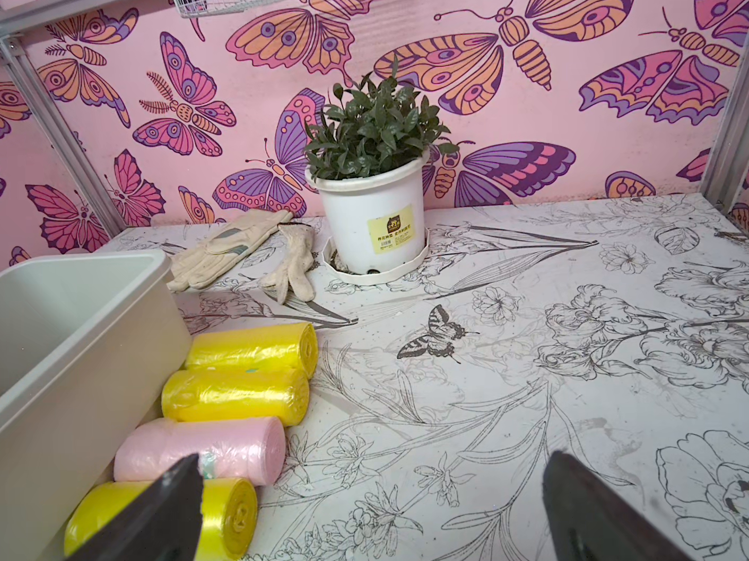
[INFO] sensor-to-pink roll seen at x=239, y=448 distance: 28.4 cm
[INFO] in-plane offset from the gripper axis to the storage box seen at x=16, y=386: 23.3 cm to the left, 7.6 cm down
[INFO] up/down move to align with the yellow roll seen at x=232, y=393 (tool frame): 15.0 cm down
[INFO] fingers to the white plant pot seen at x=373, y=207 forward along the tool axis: 36.7 cm
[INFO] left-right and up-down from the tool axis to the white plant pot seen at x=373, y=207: 0.4 cm to the left, 4.0 cm down
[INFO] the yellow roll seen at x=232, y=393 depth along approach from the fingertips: 18.5 cm
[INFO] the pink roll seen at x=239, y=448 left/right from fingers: 10.8 cm to the left
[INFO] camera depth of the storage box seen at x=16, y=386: 23.1 cm
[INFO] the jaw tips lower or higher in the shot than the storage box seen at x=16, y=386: lower
